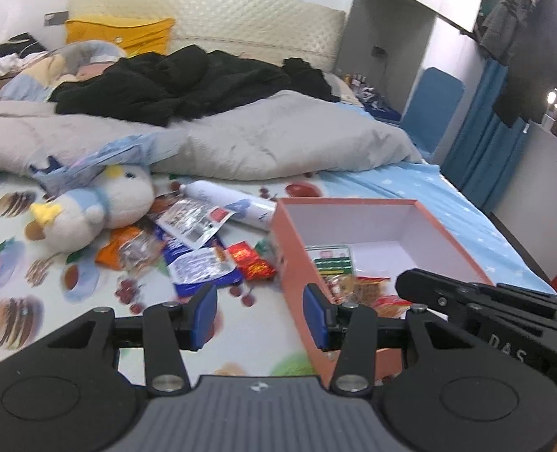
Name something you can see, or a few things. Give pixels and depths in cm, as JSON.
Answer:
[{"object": "green-and-white packet", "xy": [330, 263], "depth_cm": 54.5}, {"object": "orange bag", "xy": [128, 248], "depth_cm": 46.6}, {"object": "white bottle", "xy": [228, 202], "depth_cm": 59.7}, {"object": "plush duck", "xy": [95, 211], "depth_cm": 43.5}, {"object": "white barcode packet", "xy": [193, 221], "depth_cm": 55.2}, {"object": "red packet", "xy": [251, 260], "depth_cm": 54.5}]

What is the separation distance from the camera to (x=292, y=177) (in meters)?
0.810

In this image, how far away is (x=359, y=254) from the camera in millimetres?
635

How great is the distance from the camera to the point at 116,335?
0.278 feet

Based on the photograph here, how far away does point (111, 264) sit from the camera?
1.499 feet

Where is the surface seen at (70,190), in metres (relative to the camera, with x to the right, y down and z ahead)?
(-0.347, -0.058, 0.438)

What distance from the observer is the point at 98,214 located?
43.9 cm

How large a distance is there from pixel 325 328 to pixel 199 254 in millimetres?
437

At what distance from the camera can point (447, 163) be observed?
8.066ft

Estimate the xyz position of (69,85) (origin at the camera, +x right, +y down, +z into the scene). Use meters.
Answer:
(-0.673, -0.455, 0.772)

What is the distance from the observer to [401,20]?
176.3cm

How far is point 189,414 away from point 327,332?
0.064m

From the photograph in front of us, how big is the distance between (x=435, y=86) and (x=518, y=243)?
4.626 ft

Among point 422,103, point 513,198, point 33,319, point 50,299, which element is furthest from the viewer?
point 513,198

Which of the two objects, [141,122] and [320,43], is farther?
[320,43]

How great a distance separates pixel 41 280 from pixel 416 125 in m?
2.115

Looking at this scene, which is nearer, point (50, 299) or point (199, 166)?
point (50, 299)

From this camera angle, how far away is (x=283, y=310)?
0.486 m
